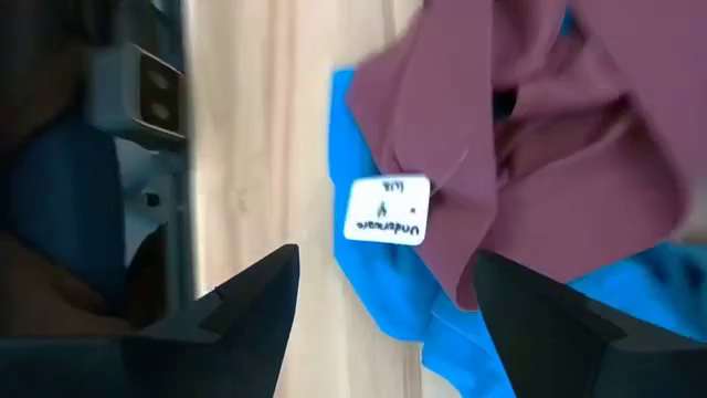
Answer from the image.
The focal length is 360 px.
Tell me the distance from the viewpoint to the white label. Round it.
The camera's distance to the white label comes out to 18 cm.
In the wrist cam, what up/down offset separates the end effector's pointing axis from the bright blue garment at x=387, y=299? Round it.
In the tool frame, the up-or-down offset from the tool line to the bright blue garment is 7 cm down.
